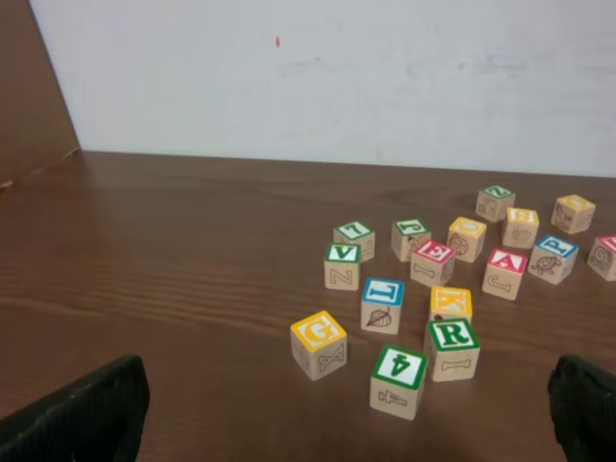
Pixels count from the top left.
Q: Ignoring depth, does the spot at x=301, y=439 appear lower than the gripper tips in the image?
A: yes
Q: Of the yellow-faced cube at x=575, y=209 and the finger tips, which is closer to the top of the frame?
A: the yellow-faced cube at x=575, y=209
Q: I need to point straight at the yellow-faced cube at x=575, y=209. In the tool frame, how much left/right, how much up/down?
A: 24.3 cm to the right / 10.0 cm down
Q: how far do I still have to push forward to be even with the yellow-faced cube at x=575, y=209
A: 33.4 cm
